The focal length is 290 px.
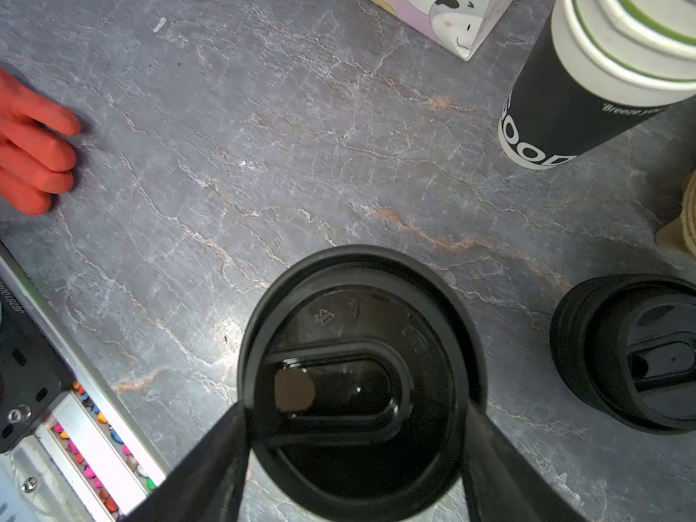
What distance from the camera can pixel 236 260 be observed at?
0.242 meters

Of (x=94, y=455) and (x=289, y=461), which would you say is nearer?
(x=289, y=461)

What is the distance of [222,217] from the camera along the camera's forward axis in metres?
0.247

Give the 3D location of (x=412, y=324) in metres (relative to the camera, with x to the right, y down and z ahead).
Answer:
(0.020, 0.018, 0.092)

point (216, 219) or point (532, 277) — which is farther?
point (216, 219)

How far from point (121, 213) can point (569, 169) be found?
1.223 ft

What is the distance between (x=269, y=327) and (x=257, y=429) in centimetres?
2.9

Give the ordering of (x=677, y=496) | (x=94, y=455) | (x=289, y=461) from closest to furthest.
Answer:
(x=289, y=461) → (x=677, y=496) → (x=94, y=455)

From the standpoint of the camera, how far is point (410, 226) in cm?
23.1

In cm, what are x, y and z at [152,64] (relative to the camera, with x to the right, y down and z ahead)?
(-18.2, -17.2, 27.1)

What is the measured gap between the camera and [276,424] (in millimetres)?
93

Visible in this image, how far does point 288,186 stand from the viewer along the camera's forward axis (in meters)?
0.245

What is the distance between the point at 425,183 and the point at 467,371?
0.167m

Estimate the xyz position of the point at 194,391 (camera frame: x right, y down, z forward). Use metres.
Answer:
(-0.119, 0.095, 0.233)

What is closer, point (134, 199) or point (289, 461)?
point (289, 461)

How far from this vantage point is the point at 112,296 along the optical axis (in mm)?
248

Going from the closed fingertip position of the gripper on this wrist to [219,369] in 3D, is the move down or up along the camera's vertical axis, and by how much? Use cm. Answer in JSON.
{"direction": "down", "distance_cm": 3.1}

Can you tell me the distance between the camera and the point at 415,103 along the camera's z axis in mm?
242

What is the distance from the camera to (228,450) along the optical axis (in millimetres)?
82

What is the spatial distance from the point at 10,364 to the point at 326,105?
318 mm

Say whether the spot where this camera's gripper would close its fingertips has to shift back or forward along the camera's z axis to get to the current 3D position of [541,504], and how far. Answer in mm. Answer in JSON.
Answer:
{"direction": "back", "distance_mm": 39}

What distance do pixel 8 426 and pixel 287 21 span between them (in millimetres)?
385

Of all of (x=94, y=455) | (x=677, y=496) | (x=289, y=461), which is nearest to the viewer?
(x=289, y=461)

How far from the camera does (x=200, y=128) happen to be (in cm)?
25.9

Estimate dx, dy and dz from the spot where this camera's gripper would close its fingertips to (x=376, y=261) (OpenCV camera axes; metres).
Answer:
(0.010, -0.047, 0.009)

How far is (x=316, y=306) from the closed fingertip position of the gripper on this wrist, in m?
0.035

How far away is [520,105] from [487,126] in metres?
0.047
